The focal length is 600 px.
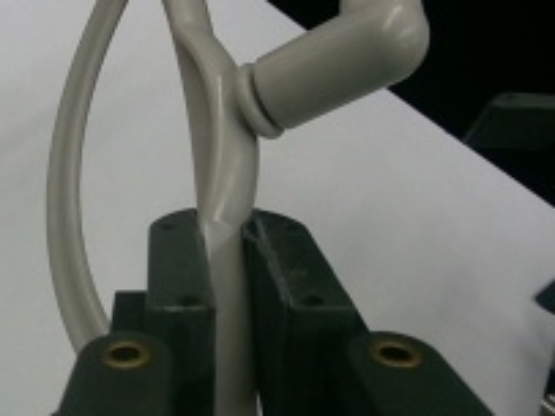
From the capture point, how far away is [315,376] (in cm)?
7.4

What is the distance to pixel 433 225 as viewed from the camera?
0.44m

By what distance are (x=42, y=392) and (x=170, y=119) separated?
0.20 m

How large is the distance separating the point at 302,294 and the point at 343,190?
0.34m

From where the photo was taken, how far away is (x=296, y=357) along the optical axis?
73 mm

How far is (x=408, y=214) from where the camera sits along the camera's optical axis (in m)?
0.43

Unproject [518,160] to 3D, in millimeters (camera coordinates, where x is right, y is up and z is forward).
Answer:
(203, 41, 554)

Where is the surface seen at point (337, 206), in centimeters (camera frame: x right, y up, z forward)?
(3.7, 0.1, 40.2)

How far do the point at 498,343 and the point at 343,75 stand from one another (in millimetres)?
344

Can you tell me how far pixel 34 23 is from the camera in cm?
36.9

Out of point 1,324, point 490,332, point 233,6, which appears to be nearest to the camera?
point 1,324

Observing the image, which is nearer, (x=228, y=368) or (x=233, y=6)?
(x=228, y=368)

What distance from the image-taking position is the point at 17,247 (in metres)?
0.27

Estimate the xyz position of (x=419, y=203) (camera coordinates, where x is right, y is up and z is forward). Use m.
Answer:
(0.098, 0.003, 0.443)

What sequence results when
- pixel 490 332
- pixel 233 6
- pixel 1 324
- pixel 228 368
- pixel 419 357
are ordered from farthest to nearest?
pixel 233 6, pixel 490 332, pixel 1 324, pixel 228 368, pixel 419 357

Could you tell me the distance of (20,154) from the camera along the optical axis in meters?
0.31

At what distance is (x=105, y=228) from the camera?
1.001 feet

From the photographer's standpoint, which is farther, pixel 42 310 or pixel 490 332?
pixel 490 332

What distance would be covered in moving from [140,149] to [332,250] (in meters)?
0.13

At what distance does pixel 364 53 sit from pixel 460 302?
1.103 ft

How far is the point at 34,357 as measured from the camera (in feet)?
0.82

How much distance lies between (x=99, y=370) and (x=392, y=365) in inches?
1.23
